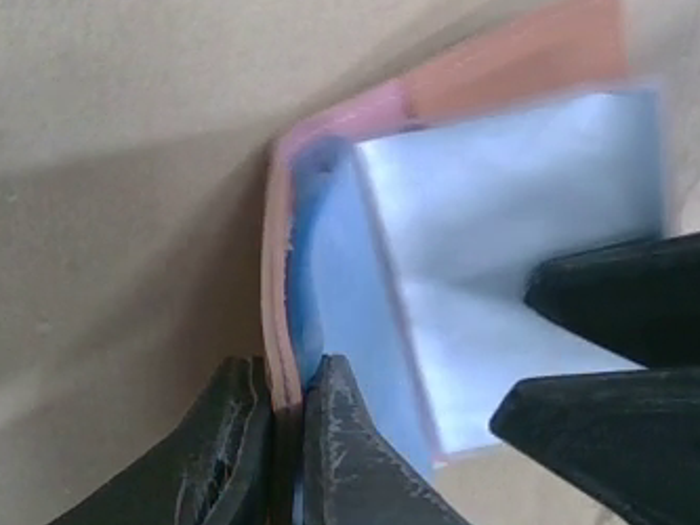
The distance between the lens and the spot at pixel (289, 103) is 17.8 cm.
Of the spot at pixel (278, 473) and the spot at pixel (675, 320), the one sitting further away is the spot at pixel (675, 320).
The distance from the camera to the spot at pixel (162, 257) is 16.8 cm.
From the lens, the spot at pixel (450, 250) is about 19.9 cm away.
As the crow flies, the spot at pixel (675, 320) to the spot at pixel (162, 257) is 10.7 cm.
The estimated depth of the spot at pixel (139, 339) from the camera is 16.9 cm.
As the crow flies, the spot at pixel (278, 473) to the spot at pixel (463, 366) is 9.2 cm.
